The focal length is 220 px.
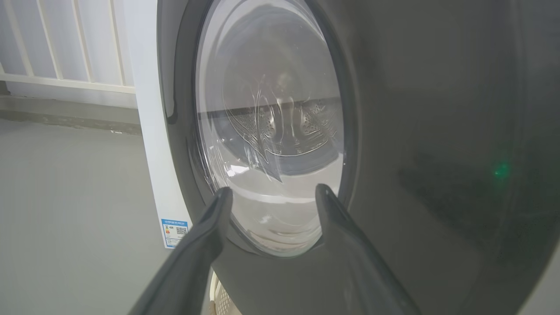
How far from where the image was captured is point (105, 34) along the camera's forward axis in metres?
0.940

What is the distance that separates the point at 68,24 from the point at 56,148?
558mm

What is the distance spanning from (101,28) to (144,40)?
0.899 meters

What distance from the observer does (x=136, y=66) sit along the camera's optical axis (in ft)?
1.194

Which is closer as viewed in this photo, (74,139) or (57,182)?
(57,182)

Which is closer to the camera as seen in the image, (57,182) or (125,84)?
(57,182)

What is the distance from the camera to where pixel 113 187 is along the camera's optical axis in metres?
0.772

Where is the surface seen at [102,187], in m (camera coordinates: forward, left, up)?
(0.760, 0.632, -0.124)

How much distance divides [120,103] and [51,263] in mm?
902

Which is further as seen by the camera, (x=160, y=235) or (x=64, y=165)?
(x=64, y=165)

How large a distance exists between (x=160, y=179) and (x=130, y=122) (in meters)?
0.799

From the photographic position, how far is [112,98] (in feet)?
3.780

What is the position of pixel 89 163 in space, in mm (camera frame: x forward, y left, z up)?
(856, 769, -42)

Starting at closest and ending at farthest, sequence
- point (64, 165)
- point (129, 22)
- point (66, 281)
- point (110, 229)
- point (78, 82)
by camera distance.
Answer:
point (129, 22) < point (66, 281) < point (110, 229) < point (64, 165) < point (78, 82)

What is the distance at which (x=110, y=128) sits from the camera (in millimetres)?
1096

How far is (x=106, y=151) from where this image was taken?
944 mm

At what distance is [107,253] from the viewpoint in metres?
0.566

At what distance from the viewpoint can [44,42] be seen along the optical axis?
3.055ft

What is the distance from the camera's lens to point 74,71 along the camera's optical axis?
1.017m

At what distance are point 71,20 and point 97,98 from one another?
0.389 m

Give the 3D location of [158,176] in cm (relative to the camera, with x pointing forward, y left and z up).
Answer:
(47.2, 26.2, -5.0)

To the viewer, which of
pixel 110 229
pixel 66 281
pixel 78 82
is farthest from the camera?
pixel 78 82

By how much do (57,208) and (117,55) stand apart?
723mm
